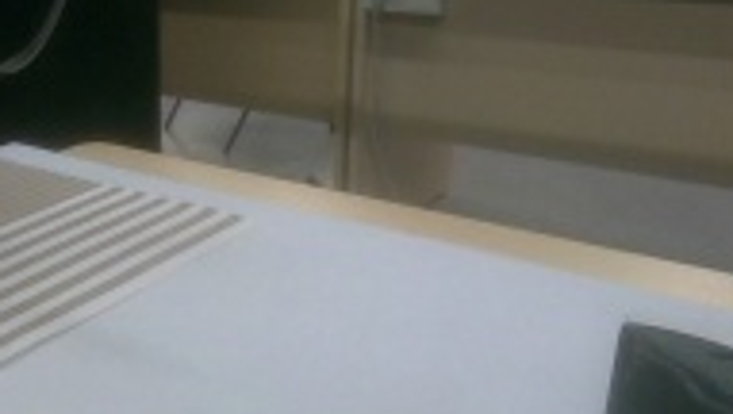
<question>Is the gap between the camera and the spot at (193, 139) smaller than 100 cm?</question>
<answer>Nope</answer>
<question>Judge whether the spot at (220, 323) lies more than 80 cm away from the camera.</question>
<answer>Nope</answer>
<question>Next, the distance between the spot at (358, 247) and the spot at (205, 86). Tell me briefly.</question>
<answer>It's about 84.8 cm.</answer>
